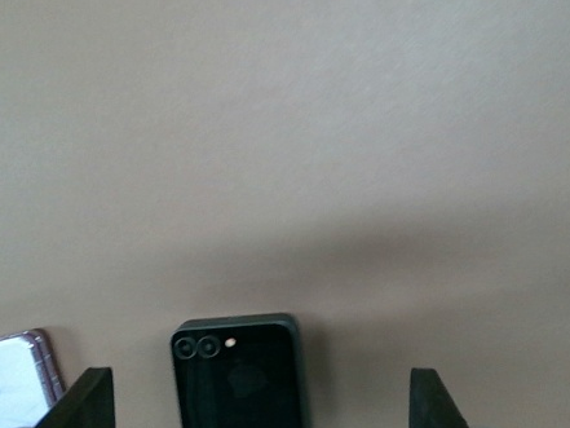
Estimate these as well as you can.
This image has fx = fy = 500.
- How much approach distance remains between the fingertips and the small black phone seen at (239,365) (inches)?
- 4.1 inches
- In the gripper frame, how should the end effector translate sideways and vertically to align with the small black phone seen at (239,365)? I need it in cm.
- 1.9 centimetres left, then 4.2 centimetres down
